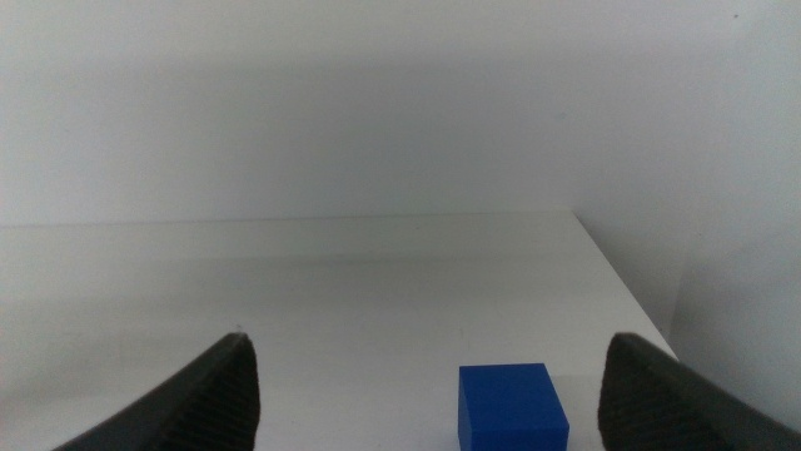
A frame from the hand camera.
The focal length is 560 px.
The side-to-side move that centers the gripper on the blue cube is 5 cm to the right.
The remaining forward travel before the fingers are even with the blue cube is 16 cm.
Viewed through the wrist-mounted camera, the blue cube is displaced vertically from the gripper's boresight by 13 cm down.
